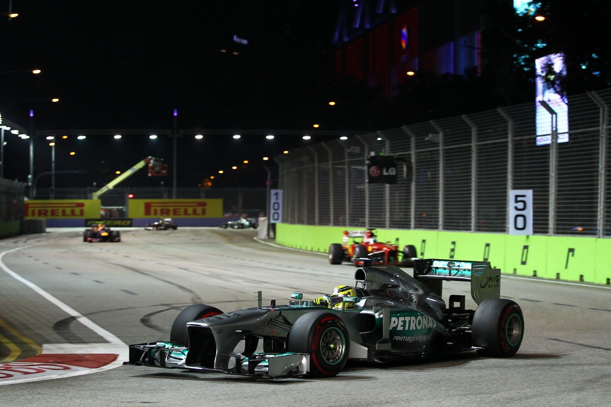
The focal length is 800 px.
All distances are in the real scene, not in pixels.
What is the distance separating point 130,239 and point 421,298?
46.0 meters

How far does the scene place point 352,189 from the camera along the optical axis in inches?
1350

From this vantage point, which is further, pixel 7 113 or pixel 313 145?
pixel 7 113

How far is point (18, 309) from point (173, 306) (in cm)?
283

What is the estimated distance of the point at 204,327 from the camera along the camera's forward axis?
746 cm

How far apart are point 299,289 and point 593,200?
8405 millimetres

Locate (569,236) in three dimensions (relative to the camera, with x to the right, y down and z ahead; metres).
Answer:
(6.89, 0.87, 20.92)

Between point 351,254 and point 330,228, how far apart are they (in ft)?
30.8

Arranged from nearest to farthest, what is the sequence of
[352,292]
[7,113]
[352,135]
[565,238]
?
[352,292], [565,238], [352,135], [7,113]

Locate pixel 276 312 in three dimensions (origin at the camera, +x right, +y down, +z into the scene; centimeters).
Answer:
(-29, 108, 798)

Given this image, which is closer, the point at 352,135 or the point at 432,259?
the point at 432,259

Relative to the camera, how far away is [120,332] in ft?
38.3

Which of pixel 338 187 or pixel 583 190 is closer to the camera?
pixel 583 190

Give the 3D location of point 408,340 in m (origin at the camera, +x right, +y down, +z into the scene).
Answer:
(1.11, 1.48, 8.63)

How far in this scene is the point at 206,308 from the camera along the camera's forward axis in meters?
8.60

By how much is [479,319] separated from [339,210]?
87.9ft

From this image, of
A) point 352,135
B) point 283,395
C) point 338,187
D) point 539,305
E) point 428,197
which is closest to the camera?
point 283,395

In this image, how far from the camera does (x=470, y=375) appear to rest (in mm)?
8005

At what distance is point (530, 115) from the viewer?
916 inches

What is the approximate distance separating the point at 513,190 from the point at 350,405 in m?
17.7

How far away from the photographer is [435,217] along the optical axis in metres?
27.5

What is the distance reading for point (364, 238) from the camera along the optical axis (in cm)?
2636

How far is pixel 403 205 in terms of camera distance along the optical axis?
97.7ft
